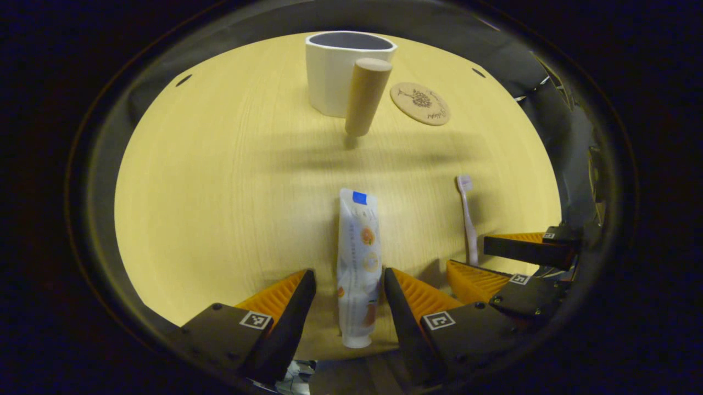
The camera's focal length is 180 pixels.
Query: Tell me the distance from the viewpoint to the wooden desktop near column 219, row 191. Answer in a sentence.
Result: Measured from the camera, the wooden desktop near column 219, row 191 is 13.7 centimetres away.
Query: How far away from the viewer does the spot at pixel column 305, row 291 sit? Answer in a sentence.
Result: In camera coordinates, the spot at pixel column 305, row 291 has a depth of 10.6 centimetres.
Query: From this vantage point, how far off is the white toothpaste tube near column 357, row 263? Answer in a sentence.
Result: The picture puts the white toothpaste tube near column 357, row 263 at a depth of 12.4 centimetres.
Query: The spot at pixel column 287, row 83 farther than the spot at pixel column 274, row 276 by? Answer in a sentence.
Result: In this image, the spot at pixel column 287, row 83 is behind the spot at pixel column 274, row 276 by roughly 3.0 centimetres.
